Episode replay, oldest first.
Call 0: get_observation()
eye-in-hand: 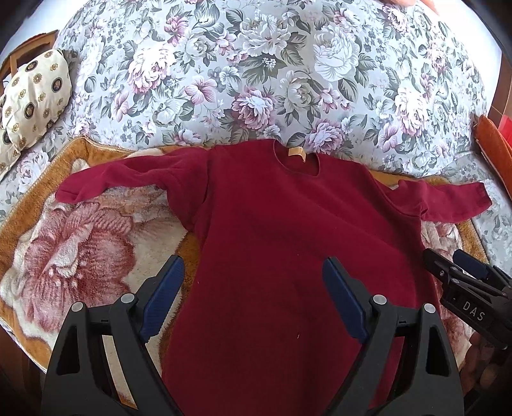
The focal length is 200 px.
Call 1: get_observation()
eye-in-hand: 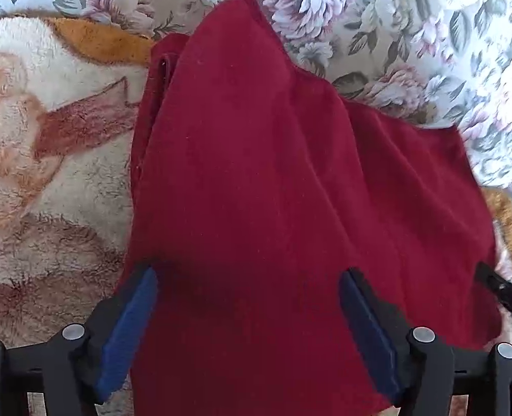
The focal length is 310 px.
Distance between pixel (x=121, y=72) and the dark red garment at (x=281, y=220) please Approximately 0.155 meters
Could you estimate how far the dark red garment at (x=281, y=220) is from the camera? Approximately 0.157 meters
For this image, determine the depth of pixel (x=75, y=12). Approximately 0.188 meters
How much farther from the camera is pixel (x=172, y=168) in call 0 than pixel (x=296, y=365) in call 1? 0.099 meters
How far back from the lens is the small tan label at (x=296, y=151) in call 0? Approximately 0.352 meters
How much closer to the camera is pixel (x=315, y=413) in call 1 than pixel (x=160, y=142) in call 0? 0.252 meters
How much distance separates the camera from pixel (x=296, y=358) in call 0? Approximately 0.141 meters
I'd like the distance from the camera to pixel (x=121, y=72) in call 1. Approximately 0.195 meters
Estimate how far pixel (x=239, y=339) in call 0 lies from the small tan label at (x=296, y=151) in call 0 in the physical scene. Approximately 0.317 meters
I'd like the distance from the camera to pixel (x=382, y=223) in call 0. Approximately 0.254 meters
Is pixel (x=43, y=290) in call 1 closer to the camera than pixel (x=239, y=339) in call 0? Yes
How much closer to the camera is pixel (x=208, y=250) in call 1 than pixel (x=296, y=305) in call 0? 0.044 meters
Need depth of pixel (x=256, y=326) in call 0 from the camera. Approximately 0.162 meters
